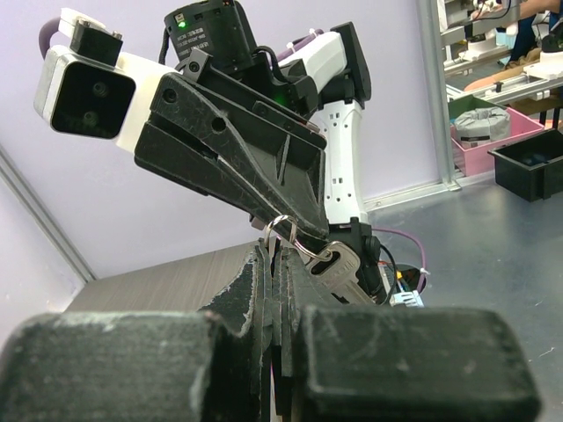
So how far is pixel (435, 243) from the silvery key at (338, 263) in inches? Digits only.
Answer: 22.5
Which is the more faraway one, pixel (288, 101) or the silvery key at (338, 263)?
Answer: pixel (288, 101)
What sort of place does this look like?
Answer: A robotics lab or workshop
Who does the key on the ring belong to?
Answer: I can't tell from the photo who owns the key.
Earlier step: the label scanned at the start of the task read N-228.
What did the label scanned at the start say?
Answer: It read N-228
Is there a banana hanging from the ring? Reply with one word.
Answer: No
